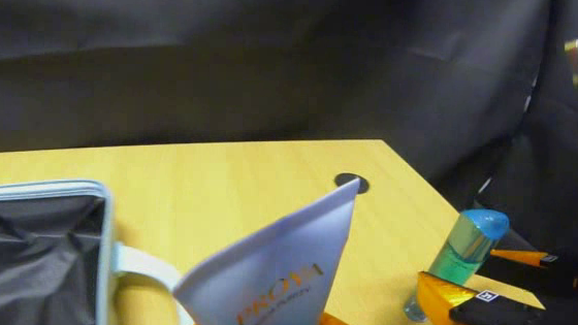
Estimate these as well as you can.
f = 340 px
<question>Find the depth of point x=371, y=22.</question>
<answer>18.1 inches.</answer>
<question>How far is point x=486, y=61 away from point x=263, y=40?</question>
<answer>16.6 inches.</answer>
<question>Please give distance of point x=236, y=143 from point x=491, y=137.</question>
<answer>21.0 inches.</answer>
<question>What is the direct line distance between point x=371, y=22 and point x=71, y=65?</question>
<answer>17.9 inches.</answer>
